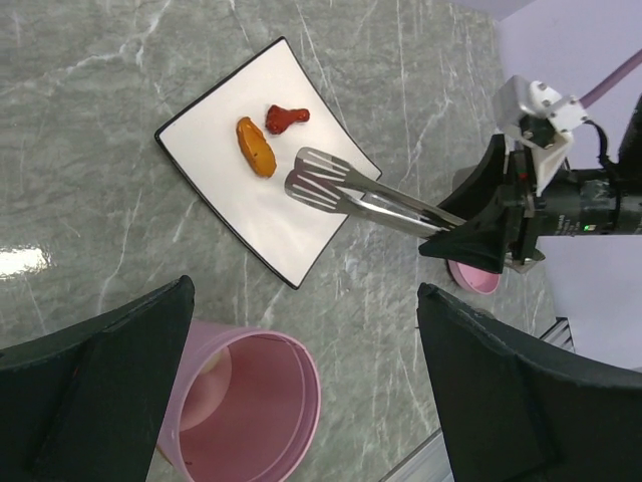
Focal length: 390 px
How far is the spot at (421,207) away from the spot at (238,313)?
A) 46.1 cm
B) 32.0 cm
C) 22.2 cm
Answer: C
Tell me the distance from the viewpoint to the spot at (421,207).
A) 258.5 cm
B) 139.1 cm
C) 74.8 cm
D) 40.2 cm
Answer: D
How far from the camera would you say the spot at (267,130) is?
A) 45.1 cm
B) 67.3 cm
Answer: A
